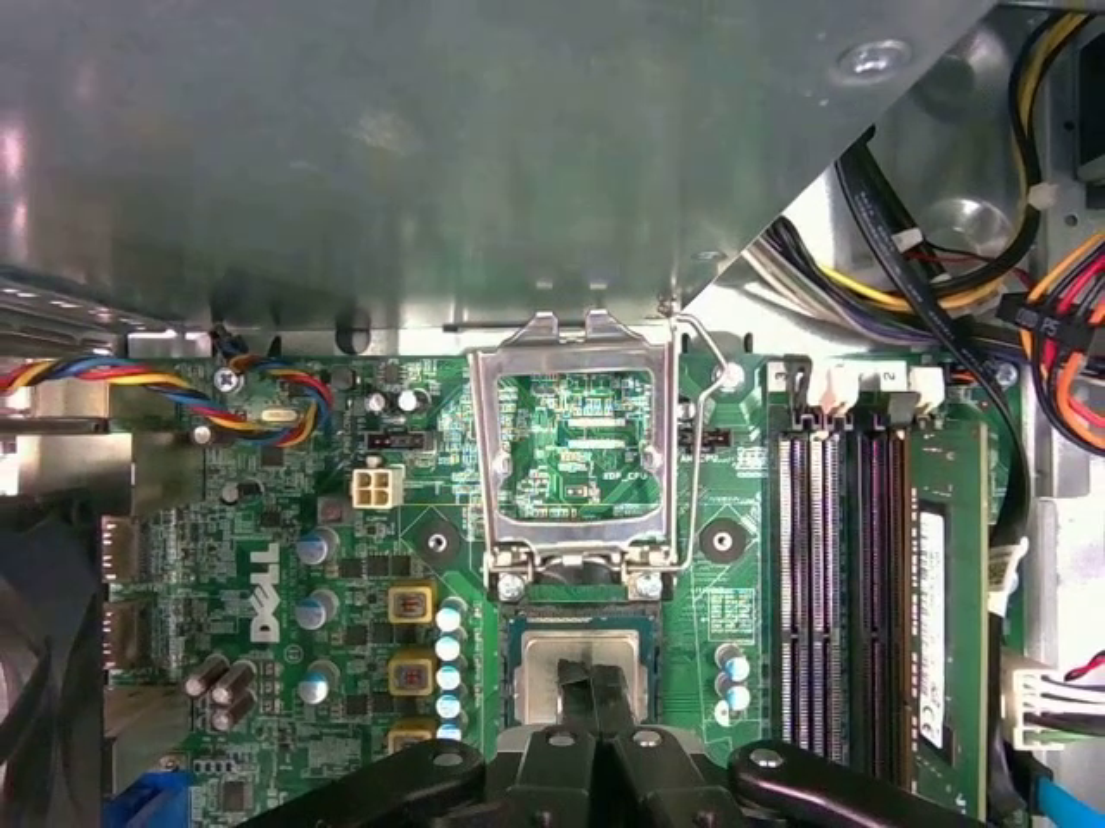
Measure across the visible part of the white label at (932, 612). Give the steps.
Physical span ≈ 5.4 cm
Edges: (932, 513), (932, 742)
Span in pixels = 742 - 513 = 229 px
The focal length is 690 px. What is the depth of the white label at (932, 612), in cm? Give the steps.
Depth = focal length * physical span / span in pixels = 690 * 5.4 / 229 = 16.3 cm
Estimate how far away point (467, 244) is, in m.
0.105
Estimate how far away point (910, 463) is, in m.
0.168
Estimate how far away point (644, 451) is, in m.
0.176
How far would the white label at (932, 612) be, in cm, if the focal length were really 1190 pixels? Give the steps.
Depth = focal length * physical span / span in pixels = 1190 * 5.4 / 229 = 28.1 cm
